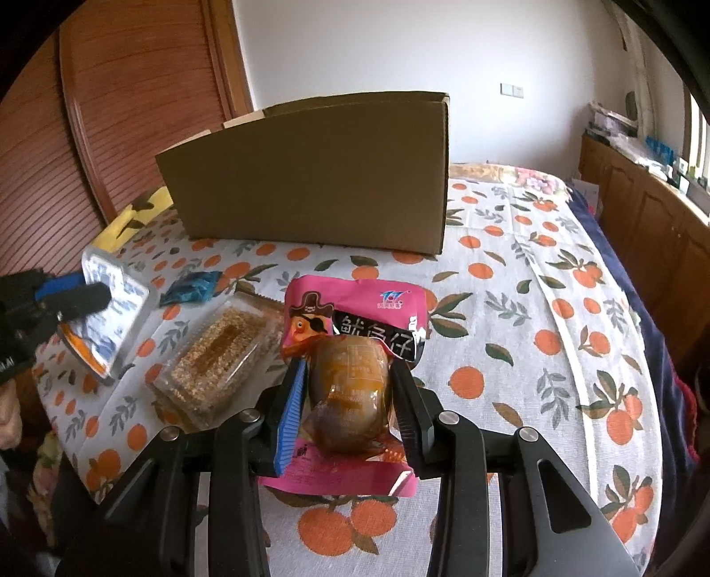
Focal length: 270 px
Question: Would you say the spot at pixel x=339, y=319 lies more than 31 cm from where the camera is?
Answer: no

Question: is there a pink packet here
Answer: yes

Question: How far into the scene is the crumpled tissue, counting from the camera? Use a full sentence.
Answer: I'd need a view that shows the crumpled tissue, and this one doesn't.

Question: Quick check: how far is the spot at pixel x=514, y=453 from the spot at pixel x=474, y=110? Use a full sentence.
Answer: A string stretched from the spot at pixel x=514, y=453 to the spot at pixel x=474, y=110 would measure 204 cm.

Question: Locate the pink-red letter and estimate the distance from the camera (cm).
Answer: I'd need a view that shows the pink-red letter, and this one doesn't.

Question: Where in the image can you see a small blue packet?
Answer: x=191, y=286

